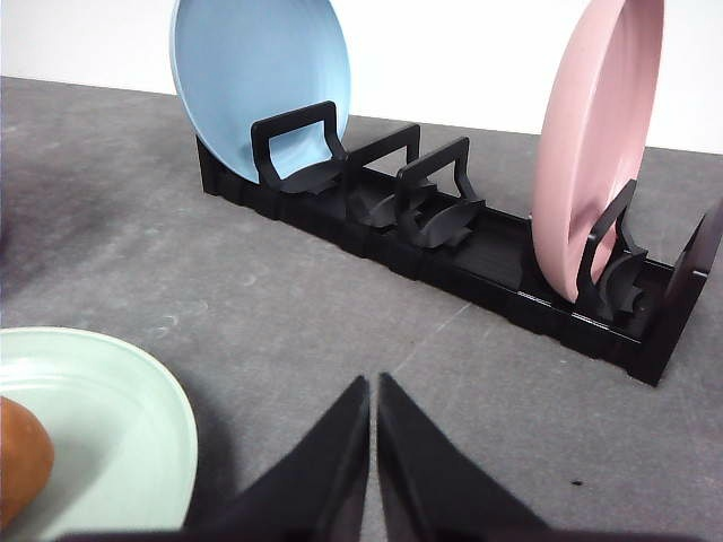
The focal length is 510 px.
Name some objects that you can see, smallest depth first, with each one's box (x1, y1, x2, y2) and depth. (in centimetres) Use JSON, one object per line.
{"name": "orange-brown round food", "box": [0, 397, 54, 528], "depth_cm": 19.7}
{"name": "light green plate", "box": [0, 327, 198, 542], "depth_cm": 24.8}
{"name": "pink plate", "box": [532, 0, 664, 301], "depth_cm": 34.7}
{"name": "black dish rack", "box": [198, 102, 723, 386], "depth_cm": 44.3}
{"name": "light blue plate", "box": [171, 0, 350, 183], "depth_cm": 44.7}

